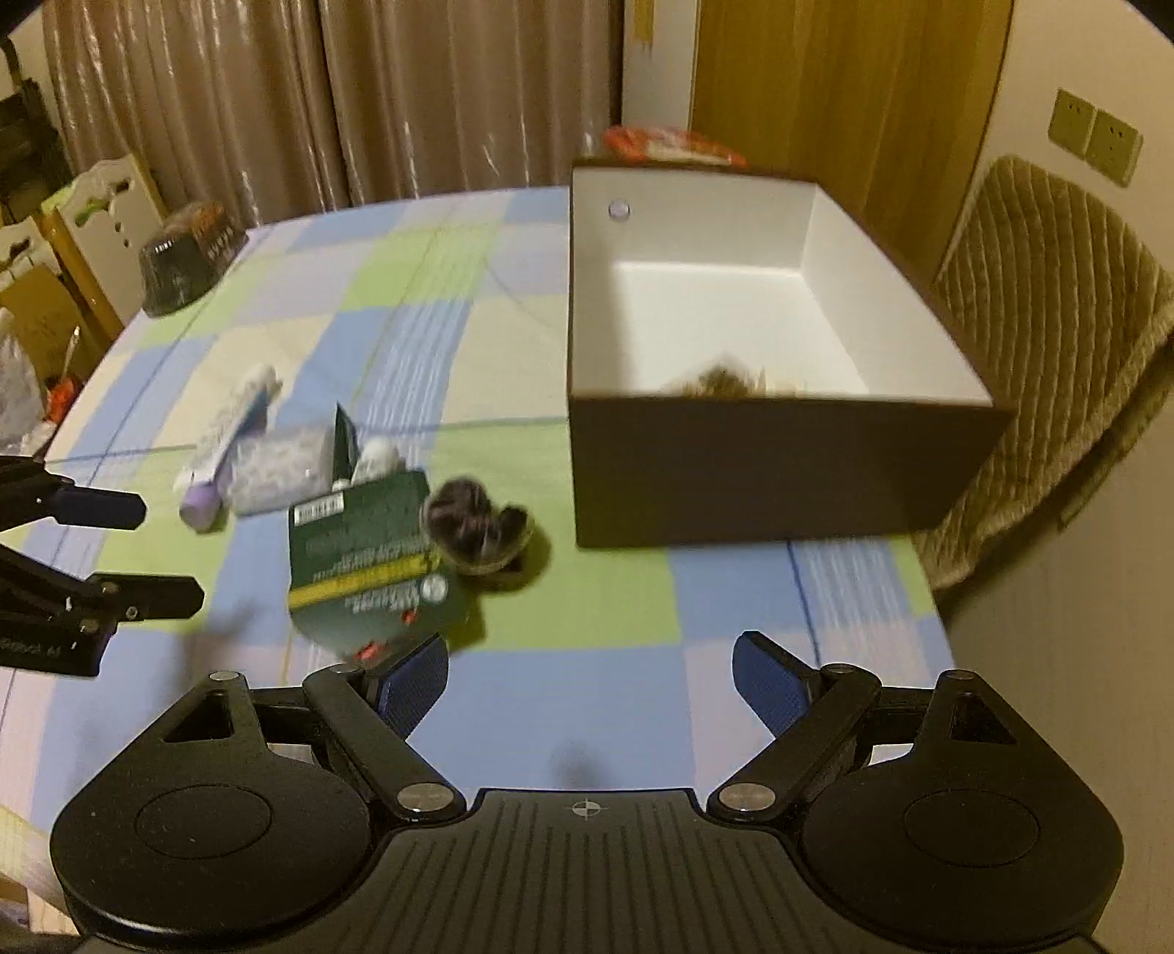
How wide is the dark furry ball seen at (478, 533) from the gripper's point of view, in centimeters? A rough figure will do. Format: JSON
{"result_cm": 4}

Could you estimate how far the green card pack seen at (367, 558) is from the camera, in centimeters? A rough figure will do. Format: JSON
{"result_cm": 27}

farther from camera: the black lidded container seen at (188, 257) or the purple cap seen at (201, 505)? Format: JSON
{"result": "black lidded container"}

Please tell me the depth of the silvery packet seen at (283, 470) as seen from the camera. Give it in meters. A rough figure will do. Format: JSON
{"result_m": 0.34}

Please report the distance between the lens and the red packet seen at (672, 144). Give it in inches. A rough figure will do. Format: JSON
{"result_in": 21}

